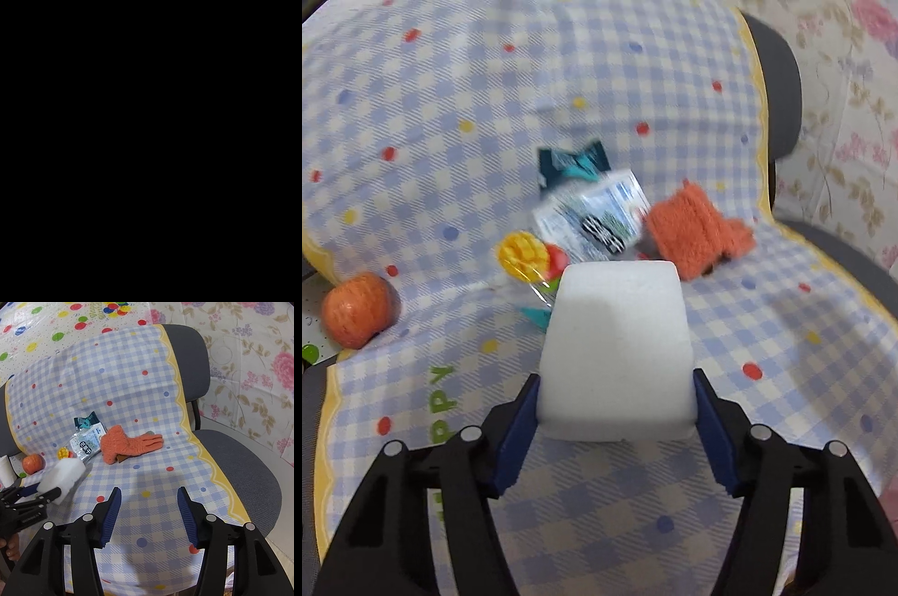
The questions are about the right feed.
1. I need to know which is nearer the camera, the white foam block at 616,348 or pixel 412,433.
the white foam block at 616,348
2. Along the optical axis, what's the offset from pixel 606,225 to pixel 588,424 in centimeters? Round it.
-14 cm
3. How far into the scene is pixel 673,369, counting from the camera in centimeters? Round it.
11 cm
